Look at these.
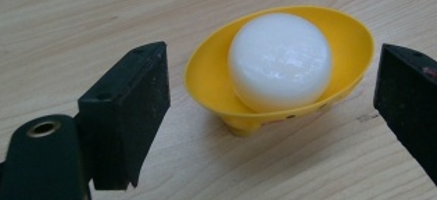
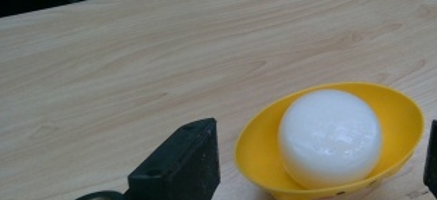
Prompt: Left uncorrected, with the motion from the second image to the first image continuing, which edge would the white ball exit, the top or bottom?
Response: top

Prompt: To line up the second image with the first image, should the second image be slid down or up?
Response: up

